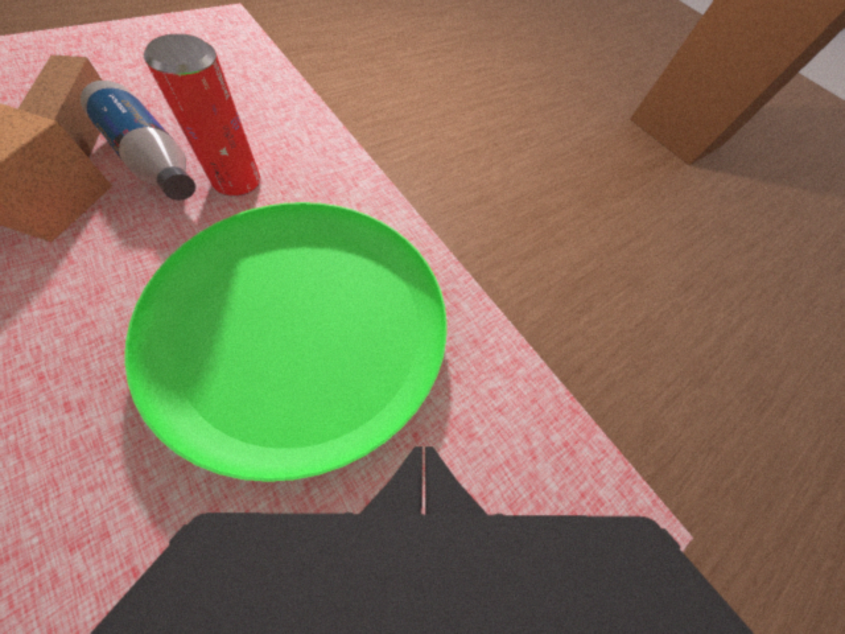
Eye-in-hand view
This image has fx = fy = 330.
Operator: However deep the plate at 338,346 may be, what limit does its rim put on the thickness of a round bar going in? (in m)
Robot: 0.260 m
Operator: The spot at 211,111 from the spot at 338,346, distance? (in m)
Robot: 0.235 m
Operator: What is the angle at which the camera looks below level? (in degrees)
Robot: 62°
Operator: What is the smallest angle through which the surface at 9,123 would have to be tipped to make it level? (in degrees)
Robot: 0°
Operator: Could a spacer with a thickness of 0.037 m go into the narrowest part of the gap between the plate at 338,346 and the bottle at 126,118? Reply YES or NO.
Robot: YES
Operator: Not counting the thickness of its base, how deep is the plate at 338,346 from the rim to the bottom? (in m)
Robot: 0.023 m
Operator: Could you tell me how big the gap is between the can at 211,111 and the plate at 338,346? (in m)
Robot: 0.049 m
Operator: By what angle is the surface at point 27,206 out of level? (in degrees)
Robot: 90°
